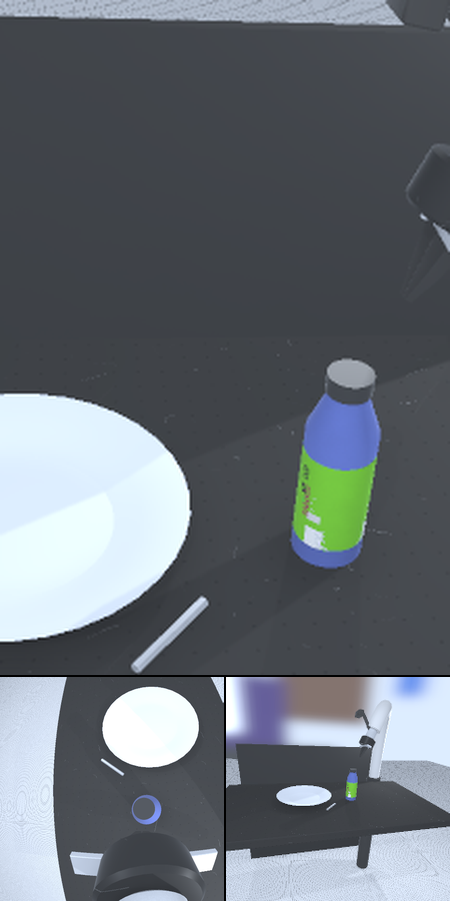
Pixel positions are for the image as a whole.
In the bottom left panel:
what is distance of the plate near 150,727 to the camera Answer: 372 millimeters
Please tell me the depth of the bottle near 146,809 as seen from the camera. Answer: 210 millimeters
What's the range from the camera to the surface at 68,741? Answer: 440 millimeters
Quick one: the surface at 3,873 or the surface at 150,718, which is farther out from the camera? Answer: The surface at 3,873
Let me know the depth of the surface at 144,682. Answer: 405 millimeters
